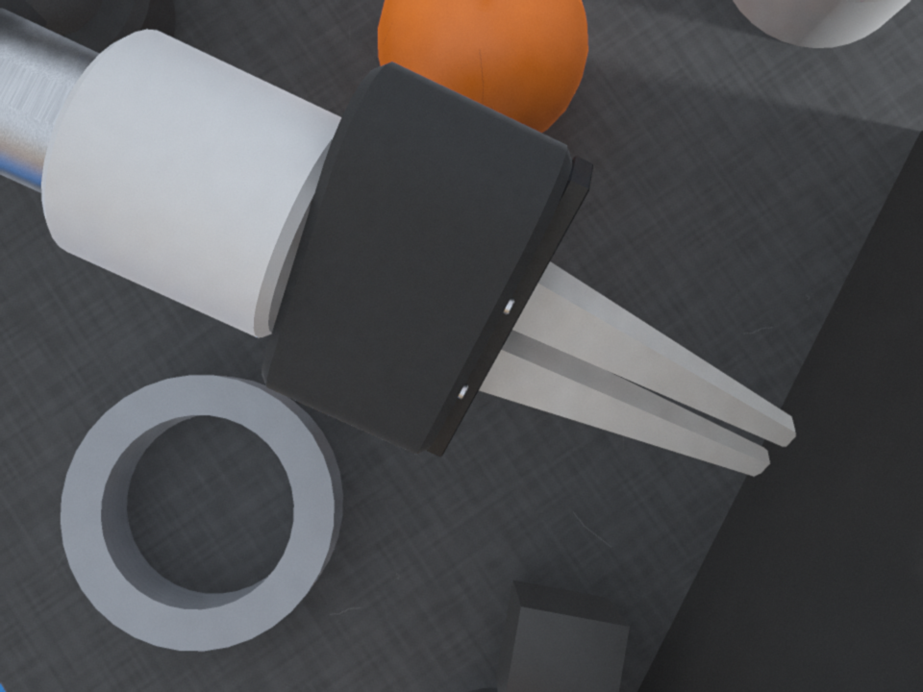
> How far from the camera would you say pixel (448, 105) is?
I'd say 0.196 m.
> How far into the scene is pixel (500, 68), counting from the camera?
Roughly 0.267 m from the viewpoint.
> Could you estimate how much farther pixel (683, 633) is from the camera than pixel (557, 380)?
by 0.074 m
